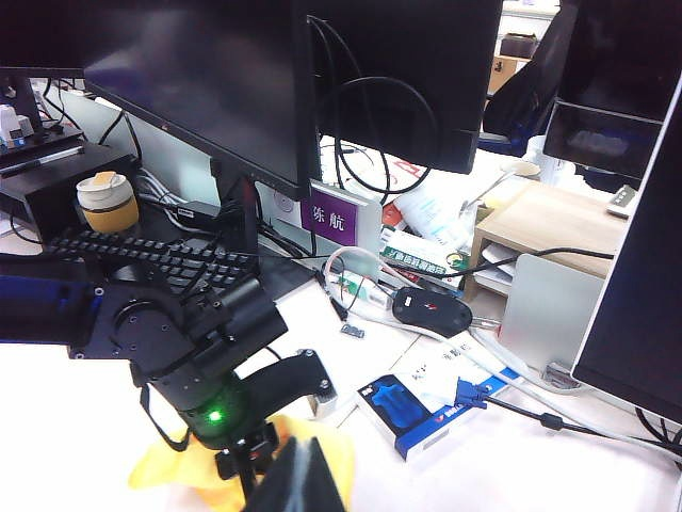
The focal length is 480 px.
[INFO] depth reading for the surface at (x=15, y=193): 0.79m
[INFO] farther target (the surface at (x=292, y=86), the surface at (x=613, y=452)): The surface at (x=613, y=452)
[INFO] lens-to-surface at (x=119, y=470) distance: 0.52m
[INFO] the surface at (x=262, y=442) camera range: 0.44m
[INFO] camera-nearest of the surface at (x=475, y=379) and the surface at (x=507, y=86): The surface at (x=475, y=379)
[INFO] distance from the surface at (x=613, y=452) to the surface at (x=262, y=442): 0.39m
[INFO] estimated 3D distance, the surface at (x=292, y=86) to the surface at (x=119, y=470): 0.43m
